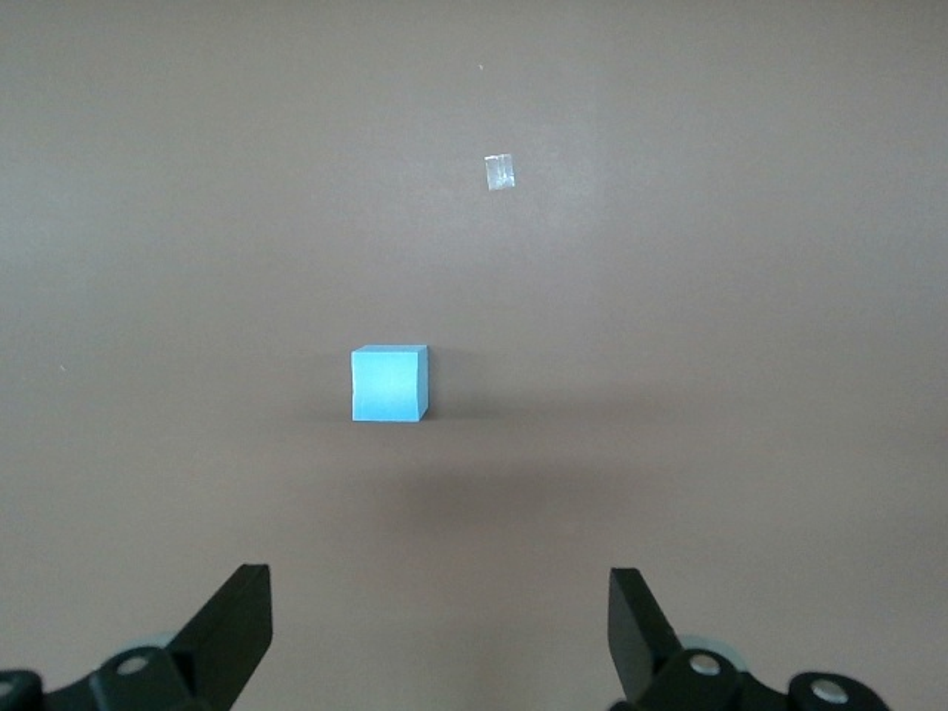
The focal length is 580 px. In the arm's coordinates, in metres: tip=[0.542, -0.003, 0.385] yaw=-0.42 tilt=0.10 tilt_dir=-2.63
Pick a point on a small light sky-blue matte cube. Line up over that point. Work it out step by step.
Small light sky-blue matte cube: pixel (390, 374)
Going straight down, the gripper lands at: (491, 359)
Offset right in the picture ≈ -0.086 m
Offset up in the picture ≈ -0.002 m
Picture right, in the arm's axes = (cos(yaw), sin(yaw)) = (cos(-0.42), sin(-0.42)) = (0.913, -0.408)
Picture up, in the arm's axes = (-sin(yaw), cos(yaw)) = (0.408, 0.913)
Move = offset right × picture right + offset up × picture up = -0.086 × (0.913, -0.408) + (-0.002) × (0.408, 0.913) = (-0.079, 0.033) m
Goal = tip + move = (0.542, -0.003) + (-0.079, 0.033) = (0.463, 0.030) m
Length of the move = √((-0.079)² + 0.033²) = 0.086 m
Lined up before the move (within 0.02 m)? 0.086 ≥ 0.02, so no
